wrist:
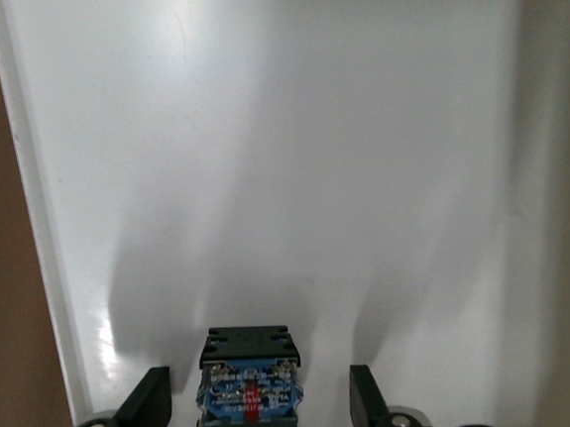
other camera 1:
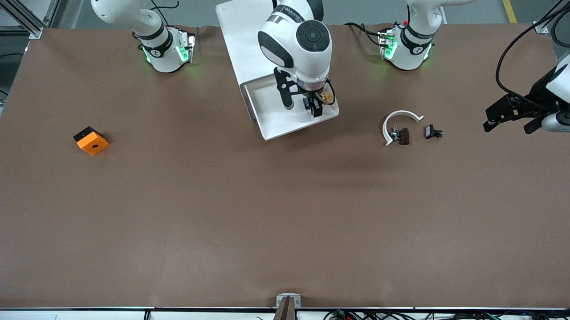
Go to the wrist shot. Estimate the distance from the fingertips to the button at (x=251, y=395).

1.3 inches

